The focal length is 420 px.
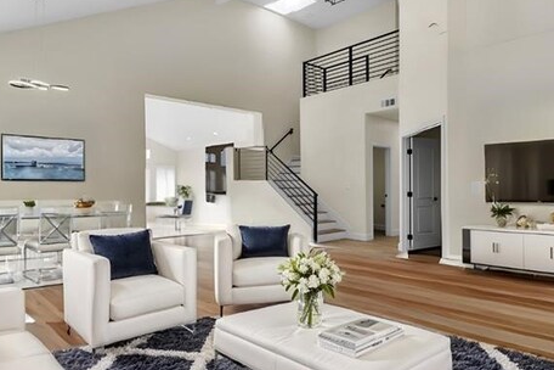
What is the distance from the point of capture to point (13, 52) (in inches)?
265

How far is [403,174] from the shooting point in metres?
7.27

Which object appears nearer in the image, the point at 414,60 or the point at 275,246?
the point at 275,246

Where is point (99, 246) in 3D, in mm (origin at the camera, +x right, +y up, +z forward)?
(-1364, -469, 3109)

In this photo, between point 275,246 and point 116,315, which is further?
point 275,246

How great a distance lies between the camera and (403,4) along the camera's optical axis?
707cm

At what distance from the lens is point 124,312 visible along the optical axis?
2.77 metres

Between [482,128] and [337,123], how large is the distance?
3.65 meters

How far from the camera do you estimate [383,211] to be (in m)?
10.3

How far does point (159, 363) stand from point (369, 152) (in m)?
7.04

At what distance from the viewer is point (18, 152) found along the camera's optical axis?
680 cm

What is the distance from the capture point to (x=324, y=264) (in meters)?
2.36

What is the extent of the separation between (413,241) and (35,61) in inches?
278

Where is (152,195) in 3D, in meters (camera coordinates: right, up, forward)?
(-4.46, -0.37, 14.74)

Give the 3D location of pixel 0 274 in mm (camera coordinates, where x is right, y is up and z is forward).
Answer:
(-3505, -1132, 5017)

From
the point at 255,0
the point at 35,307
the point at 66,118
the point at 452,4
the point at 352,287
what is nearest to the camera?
the point at 35,307

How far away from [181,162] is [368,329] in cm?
1310

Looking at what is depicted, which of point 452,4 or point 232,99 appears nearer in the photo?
point 452,4

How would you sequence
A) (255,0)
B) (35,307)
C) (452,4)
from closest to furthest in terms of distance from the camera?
(35,307)
(452,4)
(255,0)

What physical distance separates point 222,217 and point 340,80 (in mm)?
4680

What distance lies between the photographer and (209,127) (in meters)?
12.3

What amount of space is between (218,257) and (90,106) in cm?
558

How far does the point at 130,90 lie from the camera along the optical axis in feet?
27.1
